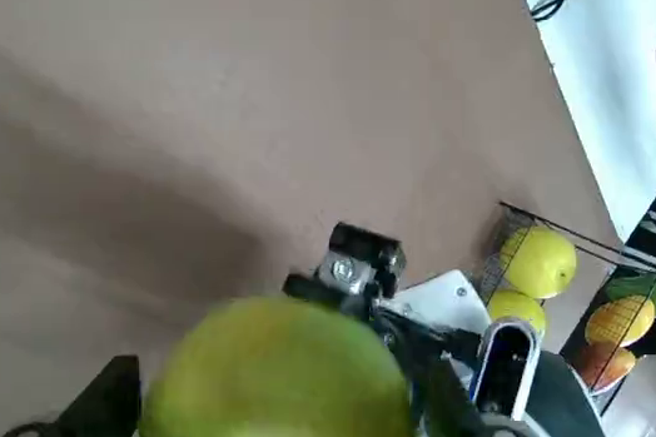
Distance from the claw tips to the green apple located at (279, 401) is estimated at 3.7 cm.
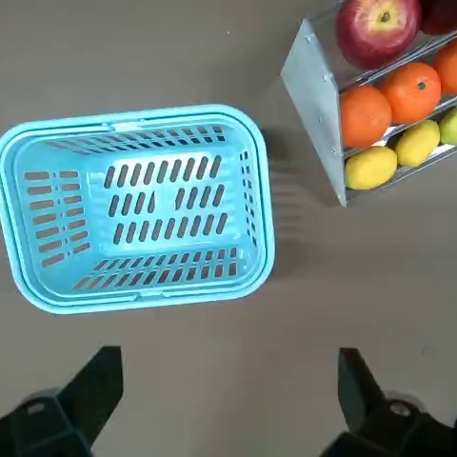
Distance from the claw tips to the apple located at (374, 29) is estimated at 33.0 cm.
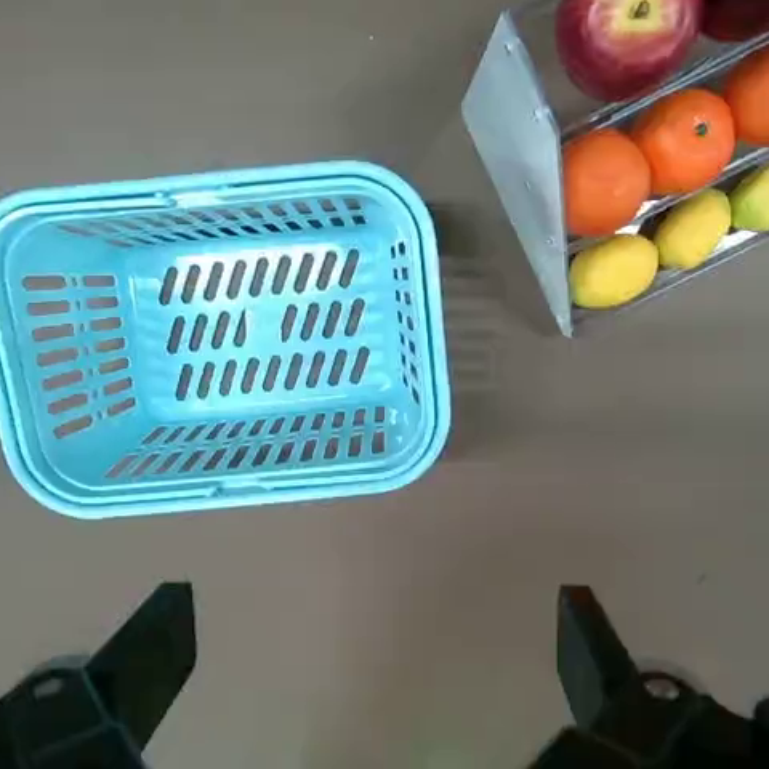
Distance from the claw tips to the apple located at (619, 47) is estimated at 32.4 cm.
